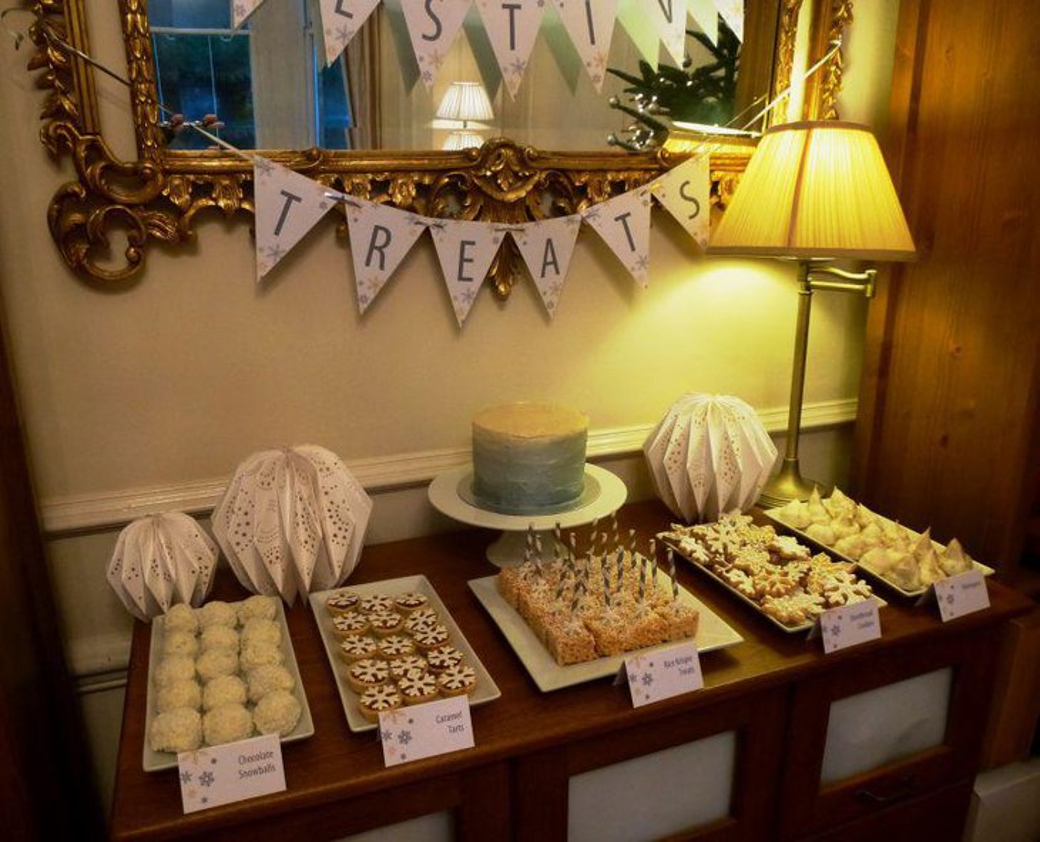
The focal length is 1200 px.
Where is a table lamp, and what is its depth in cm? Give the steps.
Location: (814, 230)
Endpoints: (782, 503), (825, 121)
Size in pixels = sqrt((825 - 782)^2 + (503 - 121)^2) = 384 px
Actual size: about 55.4 cm
Depth = focal length * actual size / size in pixels = 1200 * 55.4 / 384 = 173.1 cm
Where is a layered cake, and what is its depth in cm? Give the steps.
Location: (529, 458)
Endpoints: (473, 482), (587, 432)
Size in pixels = sqrt((587 - 473)^2 + (482 - 432)^2) = 124 px
Actual size: about 17.4 cm
Depth = focal length * actual size / size in pixels = 1200 * 17.4 / 124 = 168.4 cm
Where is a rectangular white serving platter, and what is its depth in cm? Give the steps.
Location: (586, 670)
Endpoints: (503, 633), (740, 641)
Size in pixels = sqrt((740 - 503)^2 + (641 - 633)^2) = 237 px
Actual size: about 29.9 cm
Depth = focal length * actual size / size in pixels = 1200 * 29.9 / 237 = 151.4 cm
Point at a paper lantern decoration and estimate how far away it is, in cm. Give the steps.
Location: (292, 522)
Endpoints: (235, 573), (348, 470)
Size in pixels = sqrt((348 - 235)^2 + (573 - 470)^2) = 153 px
Actual size: about 20.5 cm
Depth = focal length * actual size / size in pixels = 1200 * 20.5 / 153 = 160.8 cm
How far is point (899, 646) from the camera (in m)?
1.59
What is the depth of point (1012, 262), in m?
1.79
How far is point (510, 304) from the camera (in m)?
1.85
